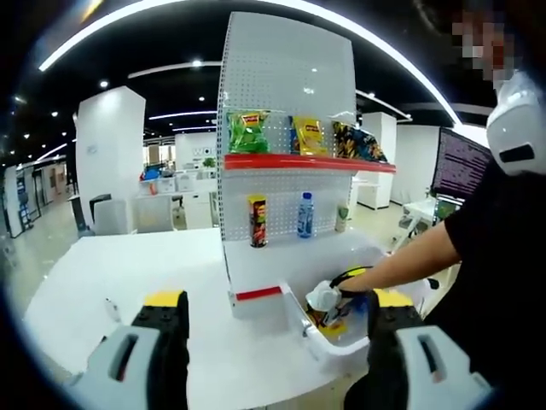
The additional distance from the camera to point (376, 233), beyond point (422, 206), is 0.9 m.
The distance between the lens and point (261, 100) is 0.7 m.
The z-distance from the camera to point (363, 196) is 4.5 m.
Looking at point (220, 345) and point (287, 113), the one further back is point (287, 113).
